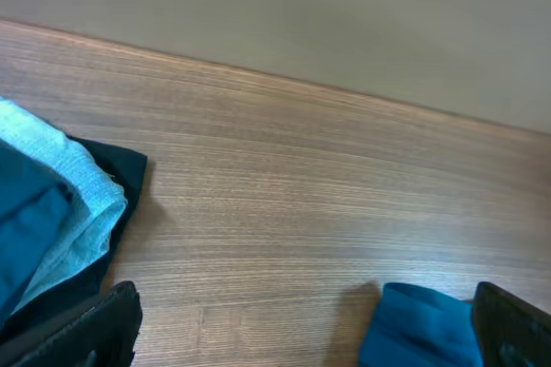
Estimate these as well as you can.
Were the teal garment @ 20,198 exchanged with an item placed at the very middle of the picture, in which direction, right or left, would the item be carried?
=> Left
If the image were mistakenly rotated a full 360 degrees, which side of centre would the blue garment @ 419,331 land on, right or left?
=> Right
